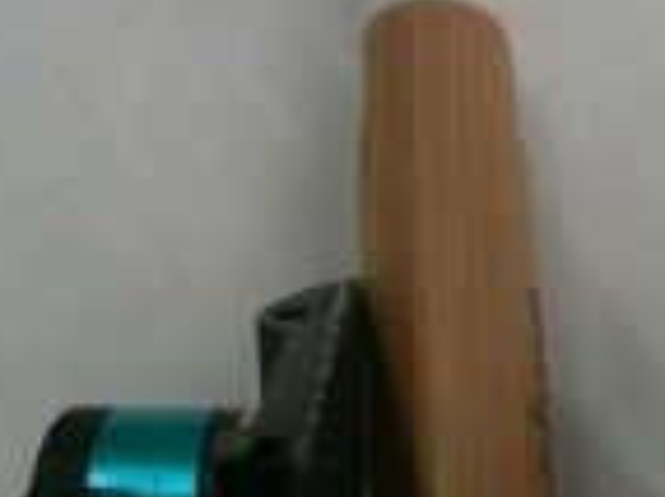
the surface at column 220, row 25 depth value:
14 cm
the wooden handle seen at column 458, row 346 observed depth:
8 cm
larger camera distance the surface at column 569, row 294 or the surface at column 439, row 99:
the surface at column 569, row 294
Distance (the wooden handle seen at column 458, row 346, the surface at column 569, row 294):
4 cm
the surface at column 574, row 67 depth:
13 cm
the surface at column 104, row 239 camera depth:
13 cm
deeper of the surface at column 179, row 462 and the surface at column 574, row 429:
the surface at column 574, row 429
